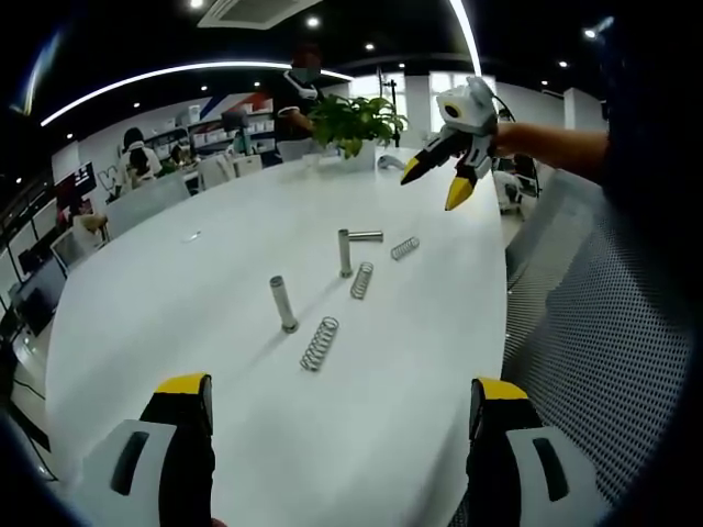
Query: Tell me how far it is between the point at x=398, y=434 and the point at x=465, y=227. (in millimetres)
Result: 367
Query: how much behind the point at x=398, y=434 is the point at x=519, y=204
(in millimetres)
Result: 2541
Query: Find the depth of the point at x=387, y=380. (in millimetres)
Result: 166
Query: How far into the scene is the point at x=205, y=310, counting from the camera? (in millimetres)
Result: 241
